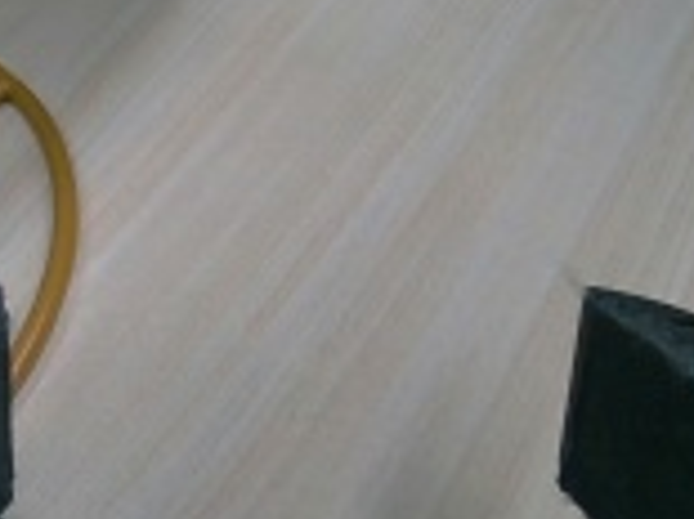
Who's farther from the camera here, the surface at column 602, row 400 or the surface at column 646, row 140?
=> surface at column 646, row 140
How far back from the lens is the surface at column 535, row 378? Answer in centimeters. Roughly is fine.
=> 18
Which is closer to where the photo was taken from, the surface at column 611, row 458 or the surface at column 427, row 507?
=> surface at column 611, row 458
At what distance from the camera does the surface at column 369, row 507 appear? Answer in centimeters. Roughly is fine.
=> 16
